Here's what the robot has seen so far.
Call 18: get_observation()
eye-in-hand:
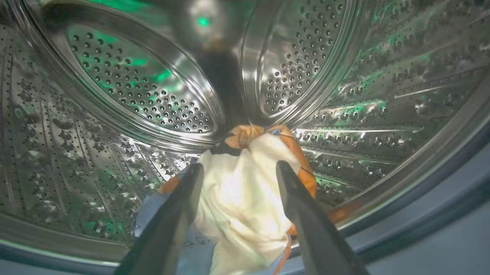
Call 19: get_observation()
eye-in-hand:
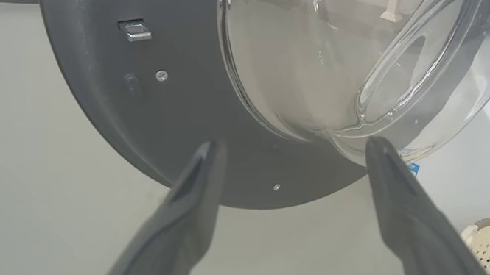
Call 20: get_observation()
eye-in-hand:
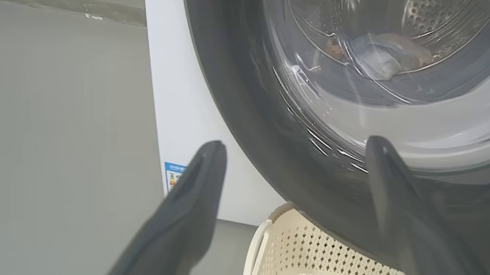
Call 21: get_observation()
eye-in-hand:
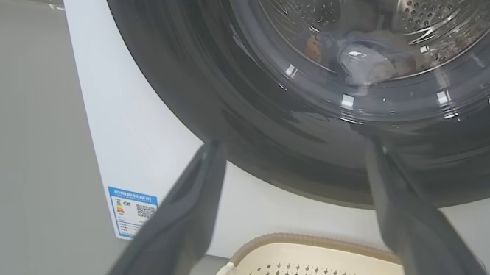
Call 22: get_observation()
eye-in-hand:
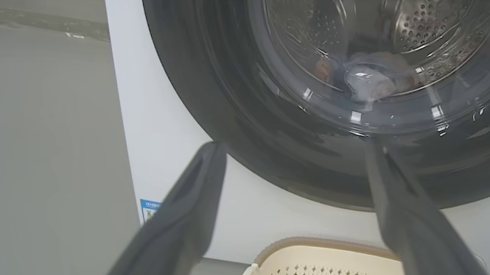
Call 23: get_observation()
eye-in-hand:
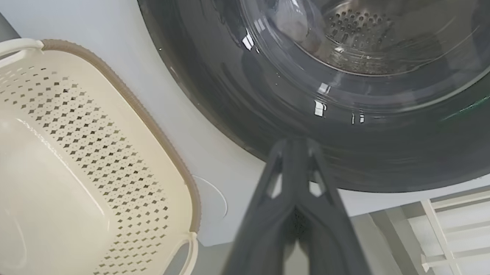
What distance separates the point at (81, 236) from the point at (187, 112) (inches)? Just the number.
8.4
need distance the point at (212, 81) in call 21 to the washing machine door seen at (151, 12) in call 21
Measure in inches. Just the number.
3.5
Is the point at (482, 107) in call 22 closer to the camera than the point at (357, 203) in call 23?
yes
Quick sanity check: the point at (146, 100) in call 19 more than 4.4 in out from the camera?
yes
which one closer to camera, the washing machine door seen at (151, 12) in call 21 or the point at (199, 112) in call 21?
washing machine door seen at (151, 12) in call 21
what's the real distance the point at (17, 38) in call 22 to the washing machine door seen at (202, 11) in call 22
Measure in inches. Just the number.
43.2
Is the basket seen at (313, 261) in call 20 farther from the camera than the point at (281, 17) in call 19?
yes
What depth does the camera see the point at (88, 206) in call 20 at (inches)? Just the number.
27.7
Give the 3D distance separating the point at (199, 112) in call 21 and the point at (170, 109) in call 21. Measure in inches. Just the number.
1.4
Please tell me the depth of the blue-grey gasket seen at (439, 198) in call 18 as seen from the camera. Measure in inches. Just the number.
4.1
